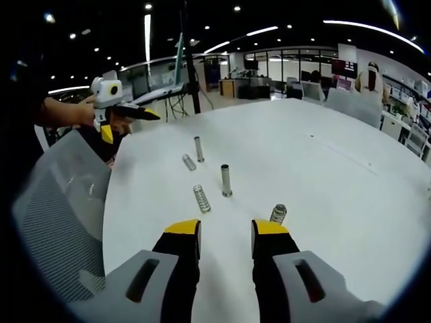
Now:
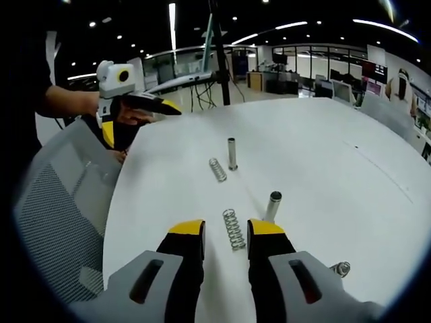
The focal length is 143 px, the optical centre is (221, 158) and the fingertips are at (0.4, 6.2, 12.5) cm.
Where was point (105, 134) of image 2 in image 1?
[105, 135]
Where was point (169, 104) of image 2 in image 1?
[150, 112]
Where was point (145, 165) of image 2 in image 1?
[132, 168]
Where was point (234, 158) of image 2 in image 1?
[201, 152]
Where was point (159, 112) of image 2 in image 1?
[142, 119]
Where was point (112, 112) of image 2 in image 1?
[107, 118]
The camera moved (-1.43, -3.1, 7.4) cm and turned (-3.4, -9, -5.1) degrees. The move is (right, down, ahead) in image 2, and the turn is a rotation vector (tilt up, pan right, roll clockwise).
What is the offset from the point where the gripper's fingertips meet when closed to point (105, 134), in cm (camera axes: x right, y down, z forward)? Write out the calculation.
Same point in image 1: (105, 135)
Lens distortion: too large to triangulate
Depth by eye ≈ 15.5 cm
Right of the camera ≈ -16.8 cm
Down from the camera ≈ -3.6 cm
Offset = (right, down, depth) - fingertips = (-16.8, -3.6, 15.5) - (0.4, 6.2, 12.5) = (-17.2, -9.8, 3.0) cm
Would closing now pinch that exact spot? no
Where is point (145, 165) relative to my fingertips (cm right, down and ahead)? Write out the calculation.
Same point in image 1: (132, 168)
Lens distortion: too large to triangulate
Depth by eye ≈ 29.2 cm
Right of the camera ≈ -17.0 cm
Down from the camera ≈ 1.5 cm
Offset = (right, down, depth) - fingertips = (-17.0, 1.5, 29.2) - (0.4, 6.2, 12.5) = (-17.4, -4.7, 16.7) cm
Would closing now pinch that exact spot? no
